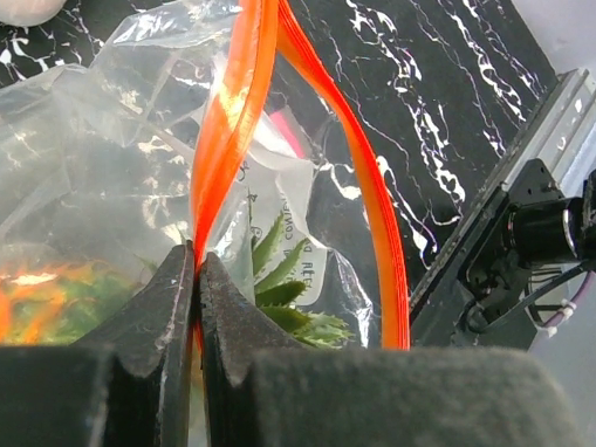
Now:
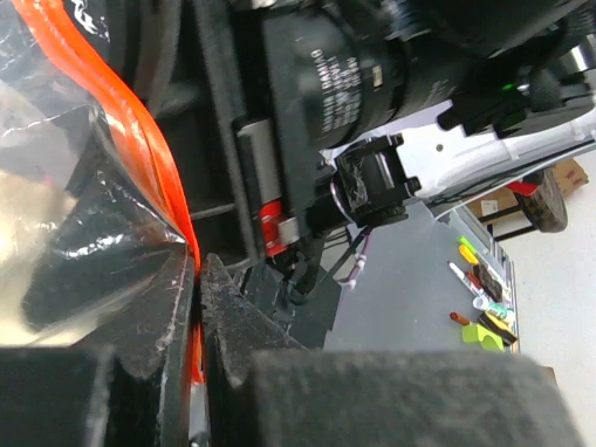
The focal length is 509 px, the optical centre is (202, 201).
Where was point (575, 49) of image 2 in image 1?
out of view
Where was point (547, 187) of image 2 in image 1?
out of view
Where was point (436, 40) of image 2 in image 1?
out of view
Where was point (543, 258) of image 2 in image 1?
out of view
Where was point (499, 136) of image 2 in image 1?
out of view
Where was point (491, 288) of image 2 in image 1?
out of view
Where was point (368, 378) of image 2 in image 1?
on the gripper
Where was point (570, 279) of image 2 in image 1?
out of view
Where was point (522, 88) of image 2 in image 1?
out of view
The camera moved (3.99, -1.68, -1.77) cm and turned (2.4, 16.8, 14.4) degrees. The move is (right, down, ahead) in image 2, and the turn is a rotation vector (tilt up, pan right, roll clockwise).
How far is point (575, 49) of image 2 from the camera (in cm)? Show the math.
Match in image 1: out of view, so can't triangulate
Depth by eye ≈ 20.6 cm
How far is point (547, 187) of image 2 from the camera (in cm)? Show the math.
Match in image 1: out of view, so can't triangulate
Depth by eye ≈ 166.4 cm
